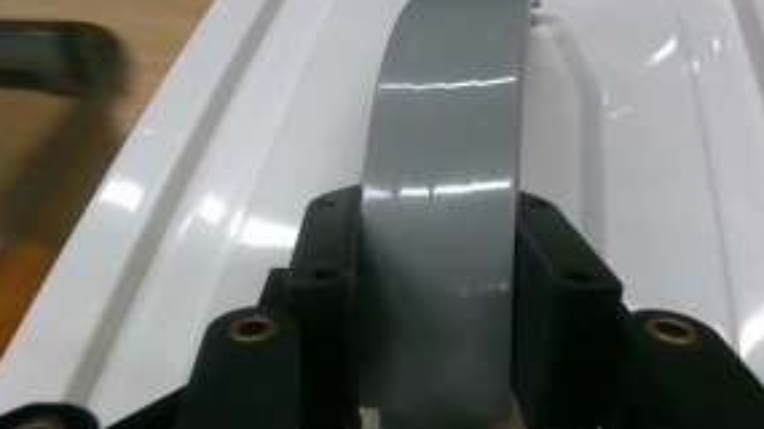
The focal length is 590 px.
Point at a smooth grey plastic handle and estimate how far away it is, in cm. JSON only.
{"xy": [443, 148], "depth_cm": 9.8}
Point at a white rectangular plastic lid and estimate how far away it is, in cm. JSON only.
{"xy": [703, 156], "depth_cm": 17.1}
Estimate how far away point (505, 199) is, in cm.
9.2
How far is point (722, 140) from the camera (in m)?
0.174
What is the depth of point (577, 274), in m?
0.076
